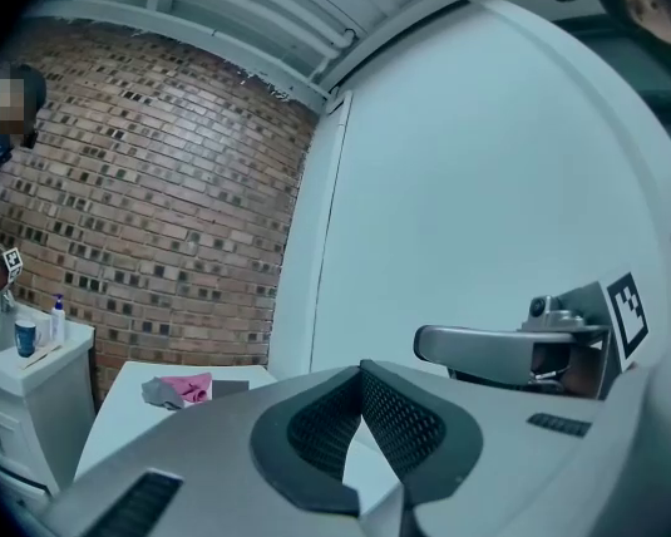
Q1. Say how far the point at (353,259) is from the point at (220,269). I need it in centimetres. Tell me briefly.
A1. 64.6 centimetres

Q2. Which is farther from the spot the photo was taken from, the point at (309,393) or the point at (346,211)? Tell me briefly.
A2. My answer is the point at (346,211).

Q3. is the point at (220,269) nearer to camera compared to the point at (523,306)
True or false?
A3. False.

Q4. Please tell me the depth of the point at (353,259) as seen from the camera. I need it in centimetres. Tell me briefly.
A4. It's roughly 60.5 centimetres from the lens.

Q5. Find the depth of the point at (316,364). I need it in centimetres. Tell me briefly.
A5. 61.6 centimetres.

Q6. 20 centimetres — is the point at (483,124) closer than that to the camera? True or false?
A6. False.

Q7. What's the straight distance from the point at (523,306) over to the point at (346,211) in centimetres? Tell me briefly.
A7. Just about 60.7 centimetres.

Q8. Between the point at (483,124) and the point at (316,364), how far is it in centimetres? Tell me briefly.
A8. That's roughly 89.8 centimetres.

